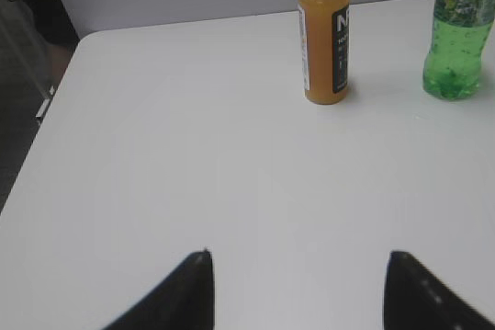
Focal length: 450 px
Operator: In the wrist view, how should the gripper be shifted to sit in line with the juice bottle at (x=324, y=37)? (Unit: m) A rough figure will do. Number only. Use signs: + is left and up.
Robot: -0.03, 0.04
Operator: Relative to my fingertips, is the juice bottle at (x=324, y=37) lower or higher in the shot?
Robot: higher
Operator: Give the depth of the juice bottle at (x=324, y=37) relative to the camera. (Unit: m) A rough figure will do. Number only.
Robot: 0.42
